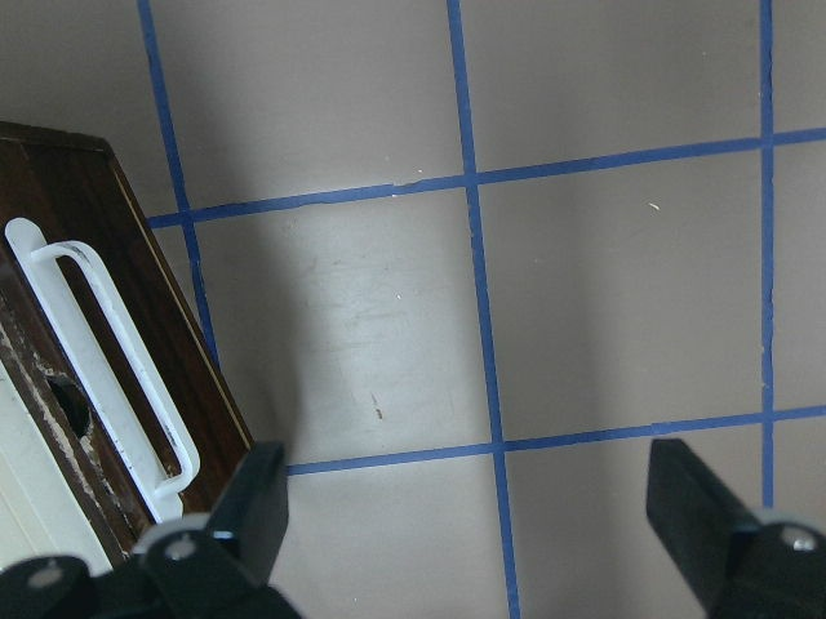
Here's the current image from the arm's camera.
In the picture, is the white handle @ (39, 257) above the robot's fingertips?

Yes

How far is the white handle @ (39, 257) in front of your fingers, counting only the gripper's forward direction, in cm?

19.0 cm

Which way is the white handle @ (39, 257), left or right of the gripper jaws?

Left

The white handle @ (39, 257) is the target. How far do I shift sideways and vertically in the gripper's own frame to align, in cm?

Left 23.6 cm and up 2.8 cm

